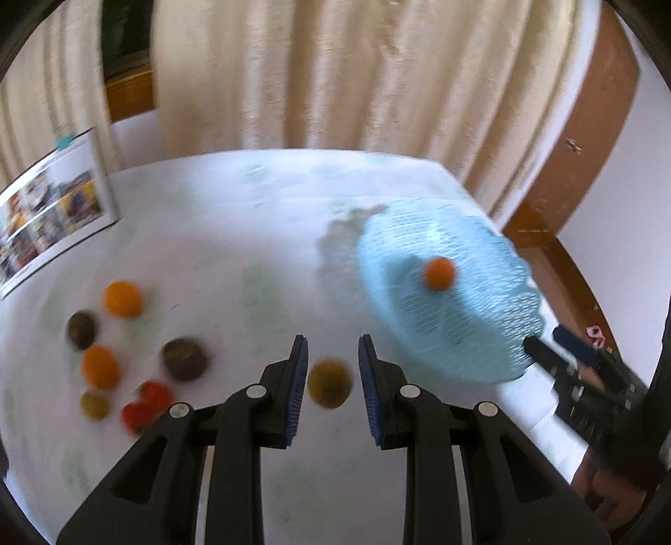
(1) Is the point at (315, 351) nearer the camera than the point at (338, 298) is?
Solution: Yes
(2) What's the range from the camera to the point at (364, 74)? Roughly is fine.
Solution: 463 millimetres
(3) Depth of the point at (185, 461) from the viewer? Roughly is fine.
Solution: 47 millimetres
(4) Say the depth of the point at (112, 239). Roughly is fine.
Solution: 242 millimetres
